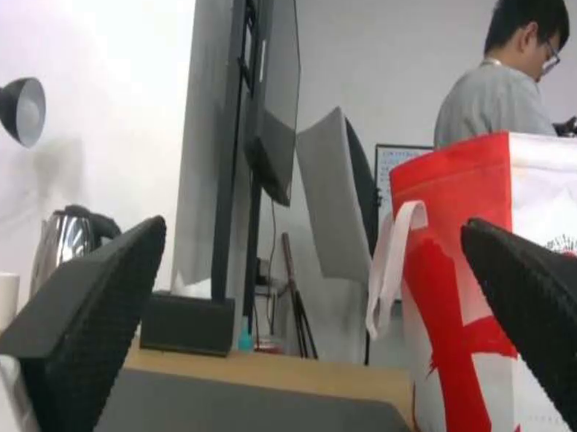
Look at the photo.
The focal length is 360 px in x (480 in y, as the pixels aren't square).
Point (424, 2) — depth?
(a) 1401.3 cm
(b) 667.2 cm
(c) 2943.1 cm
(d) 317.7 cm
(d) 317.7 cm
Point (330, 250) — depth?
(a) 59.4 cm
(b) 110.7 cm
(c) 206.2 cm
(c) 206.2 cm
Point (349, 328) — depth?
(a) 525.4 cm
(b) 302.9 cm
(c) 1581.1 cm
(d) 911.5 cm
(b) 302.9 cm
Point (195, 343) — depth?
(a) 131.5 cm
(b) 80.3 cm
(b) 80.3 cm
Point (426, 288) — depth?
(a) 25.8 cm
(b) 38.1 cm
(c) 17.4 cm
(b) 38.1 cm
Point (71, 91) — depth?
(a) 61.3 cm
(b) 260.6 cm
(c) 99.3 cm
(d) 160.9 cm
(c) 99.3 cm
